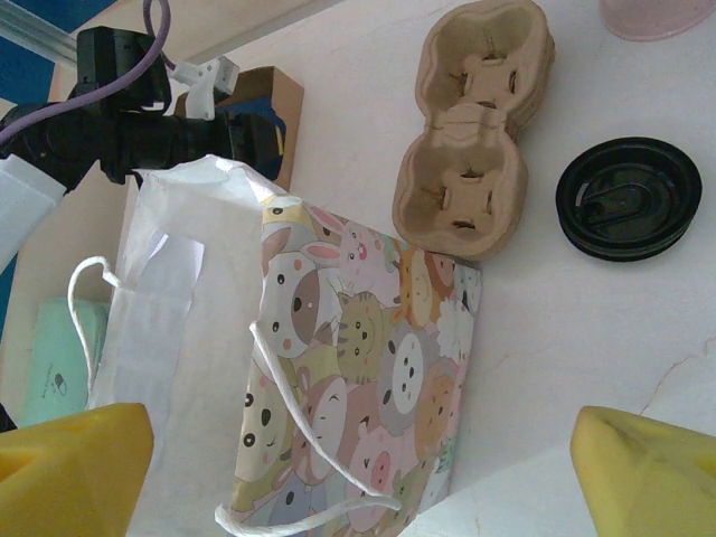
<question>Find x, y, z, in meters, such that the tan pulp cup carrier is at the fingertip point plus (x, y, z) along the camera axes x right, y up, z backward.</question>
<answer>0.092, 0.151, -0.263</answer>
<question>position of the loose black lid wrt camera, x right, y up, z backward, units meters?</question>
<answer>0.204, 0.051, -0.328</answer>
